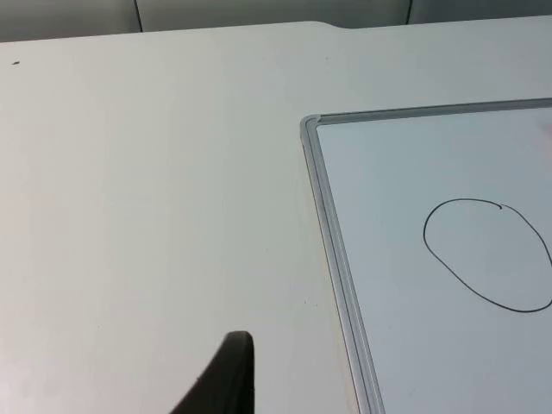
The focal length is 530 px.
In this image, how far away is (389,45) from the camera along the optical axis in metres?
0.708

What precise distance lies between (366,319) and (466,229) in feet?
0.448

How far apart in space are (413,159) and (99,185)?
1.056 ft

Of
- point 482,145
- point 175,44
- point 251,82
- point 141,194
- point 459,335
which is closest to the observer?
point 459,335

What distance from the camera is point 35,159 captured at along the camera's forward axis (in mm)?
562

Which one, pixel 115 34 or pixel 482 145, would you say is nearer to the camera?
pixel 482 145

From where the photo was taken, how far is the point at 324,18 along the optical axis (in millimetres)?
800

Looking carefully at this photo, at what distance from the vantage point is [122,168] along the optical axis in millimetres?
550

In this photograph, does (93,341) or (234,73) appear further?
(234,73)

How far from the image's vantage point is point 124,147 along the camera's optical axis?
0.572m

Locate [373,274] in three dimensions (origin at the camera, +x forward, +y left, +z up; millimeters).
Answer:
(455, -81, -50)

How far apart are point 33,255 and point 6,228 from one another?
0.154ft

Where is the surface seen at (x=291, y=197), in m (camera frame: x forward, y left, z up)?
(0.522, -0.012, 0.020)

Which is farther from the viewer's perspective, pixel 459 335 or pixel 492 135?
pixel 492 135

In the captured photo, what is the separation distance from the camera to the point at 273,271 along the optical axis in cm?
46.1

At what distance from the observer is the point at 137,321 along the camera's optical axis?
16.93 inches

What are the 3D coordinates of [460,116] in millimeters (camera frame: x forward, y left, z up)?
(599, -204, 114)

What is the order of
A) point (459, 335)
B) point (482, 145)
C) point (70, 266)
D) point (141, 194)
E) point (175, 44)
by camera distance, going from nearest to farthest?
1. point (459, 335)
2. point (70, 266)
3. point (141, 194)
4. point (482, 145)
5. point (175, 44)

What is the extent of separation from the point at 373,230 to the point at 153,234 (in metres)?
0.204

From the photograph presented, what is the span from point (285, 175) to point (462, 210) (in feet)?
0.574

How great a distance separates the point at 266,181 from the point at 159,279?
149 mm

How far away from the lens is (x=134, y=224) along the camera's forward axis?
49.9 cm

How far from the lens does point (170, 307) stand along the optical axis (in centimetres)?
43.8
